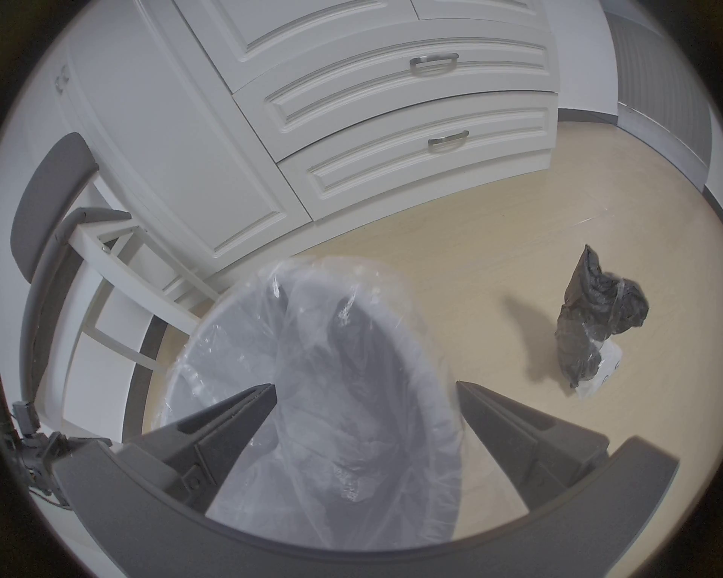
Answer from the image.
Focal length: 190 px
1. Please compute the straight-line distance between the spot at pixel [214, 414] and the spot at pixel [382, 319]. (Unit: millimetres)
I get 79 mm.
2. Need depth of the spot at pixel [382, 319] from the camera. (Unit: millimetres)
Roughly 90 mm.
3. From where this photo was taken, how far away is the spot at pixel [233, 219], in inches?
Roughly 18.1 in from the viewpoint.
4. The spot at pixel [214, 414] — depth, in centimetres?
5.2 cm or so.
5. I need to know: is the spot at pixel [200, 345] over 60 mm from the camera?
yes
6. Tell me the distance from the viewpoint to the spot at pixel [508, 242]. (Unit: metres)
It's roughly 0.355 m from the lens.
